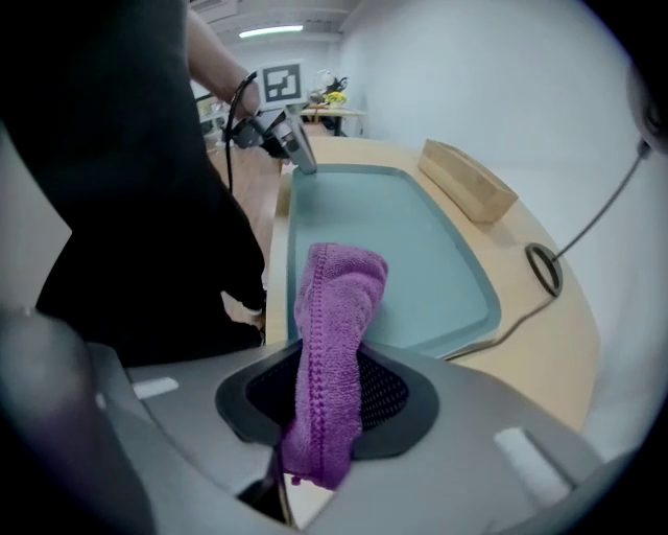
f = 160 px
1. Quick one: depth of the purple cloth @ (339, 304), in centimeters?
9.4 centimeters.
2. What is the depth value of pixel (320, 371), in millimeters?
74 millimeters.
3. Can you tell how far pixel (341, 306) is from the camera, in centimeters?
9.4 centimeters.
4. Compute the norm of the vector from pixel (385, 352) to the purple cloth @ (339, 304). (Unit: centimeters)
3.8 centimeters.
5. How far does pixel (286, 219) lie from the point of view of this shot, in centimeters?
19.2 centimeters.
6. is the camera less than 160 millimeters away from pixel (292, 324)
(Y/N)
Y.
